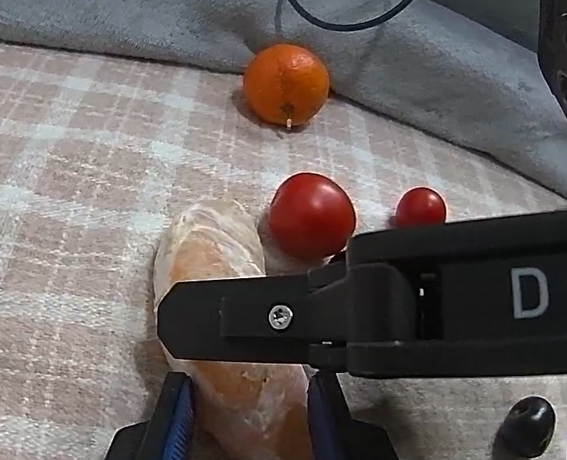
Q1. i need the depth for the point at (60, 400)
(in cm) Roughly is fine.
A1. About 11 centimetres from the camera.

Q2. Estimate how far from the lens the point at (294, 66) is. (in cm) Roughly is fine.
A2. 21 centimetres.

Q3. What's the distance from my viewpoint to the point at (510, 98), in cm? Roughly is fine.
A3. Around 29 centimetres.

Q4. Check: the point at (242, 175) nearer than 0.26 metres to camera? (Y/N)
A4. Y.

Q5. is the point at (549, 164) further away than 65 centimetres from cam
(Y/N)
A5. N.

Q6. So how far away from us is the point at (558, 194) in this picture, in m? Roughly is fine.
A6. Estimated at 0.35 metres.

